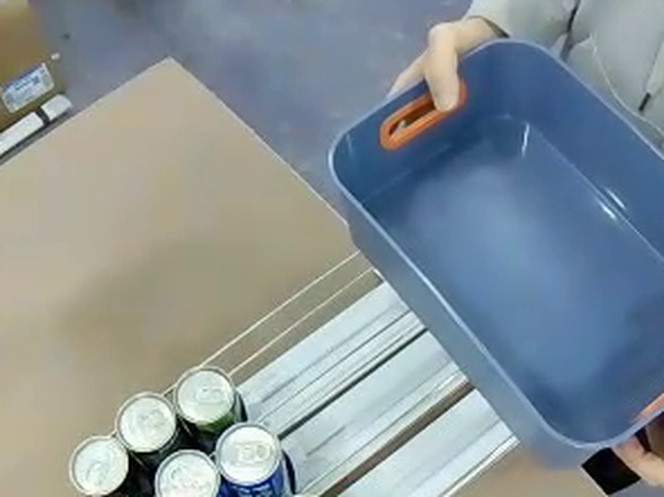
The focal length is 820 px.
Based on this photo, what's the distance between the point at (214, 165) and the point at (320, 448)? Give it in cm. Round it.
36 cm

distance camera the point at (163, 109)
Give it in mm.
984 mm

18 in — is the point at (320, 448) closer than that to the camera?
no

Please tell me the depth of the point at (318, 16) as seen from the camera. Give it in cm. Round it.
226 cm

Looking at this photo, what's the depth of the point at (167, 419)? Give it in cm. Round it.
64 cm

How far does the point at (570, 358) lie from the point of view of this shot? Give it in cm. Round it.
56 cm

